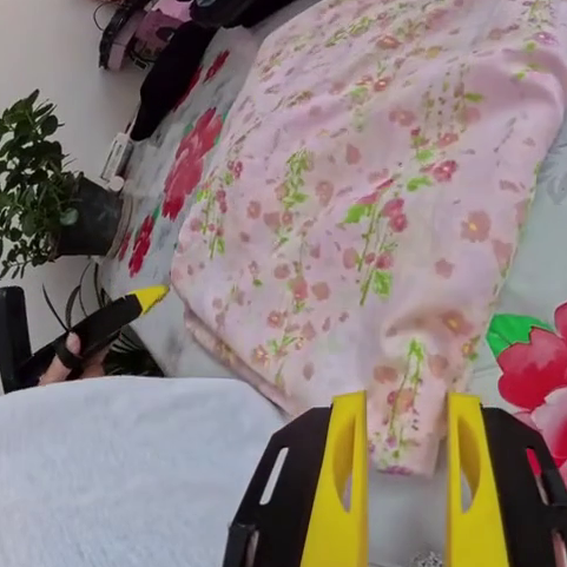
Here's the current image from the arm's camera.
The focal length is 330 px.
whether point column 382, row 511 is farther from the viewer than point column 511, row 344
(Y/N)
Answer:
Y
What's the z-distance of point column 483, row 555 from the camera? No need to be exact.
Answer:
Close to 4 cm.
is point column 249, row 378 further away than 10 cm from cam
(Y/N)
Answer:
Y
